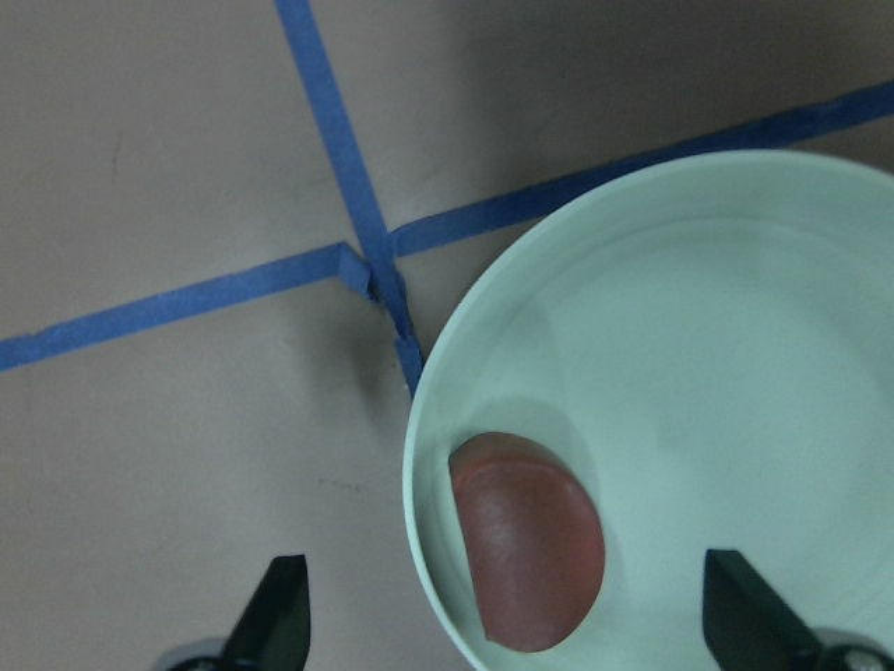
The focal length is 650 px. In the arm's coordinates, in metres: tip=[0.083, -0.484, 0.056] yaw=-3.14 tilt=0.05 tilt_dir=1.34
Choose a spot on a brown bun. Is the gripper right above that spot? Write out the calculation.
Brown bun: at (530, 538)
Spot straight below the gripper: (496, 532)
Offset right in the picture ≈ 0.009 m
Offset up in the picture ≈ -0.002 m
Picture right, in the arm's axes = (cos(yaw), sin(yaw)) = (cos(-3.14), sin(-3.14)) = (-1.000, -0.002)
Picture up, in the arm's axes = (-sin(yaw), cos(yaw)) = (0.002, -1.000)
Move = offset right · picture right + offset up · picture up = 0.009 · (-1.000, -0.002) + (-0.002) · (0.002, -1.000) = (-0.009, 0.002) m
Target = tip + move = (0.083, -0.484) + (-0.009, 0.002) = (0.074, -0.482) m
Length of the move = √((-0.009)² + 0.002²) = 0.009 m
Lined up (within 0.02 m)? 0.009 < 0.02, so yes
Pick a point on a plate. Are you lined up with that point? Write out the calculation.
Plate: at (727, 320)
Spot straight below the gripper: (496, 532)
Offset right in the picture ≈ 0.076 m
Offset up in the picture ≈ 0.053 m
Picture right, in the arm's axes = (cos(yaw), sin(yaw)) = (cos(-3.14), sin(-3.14)) = (-1.000, -0.002)
Picture up, in the arm's axes = (-sin(yaw), cos(yaw)) = (0.002, -1.000)
Move = offset right · picture right + offset up · picture up = 0.076 · (-1.000, -0.002) + 0.053 · (0.002, -1.000) = (-0.076, -0.053) m
Target = tip + move = (0.083, -0.484) + (-0.076, -0.053) = (0.007, -0.537) m
Length of the move = √((-0.076)² + (-0.053)²) = 0.093 m
Lined up (within 0.02 m)? 0.093 ≥ 0.02, so no
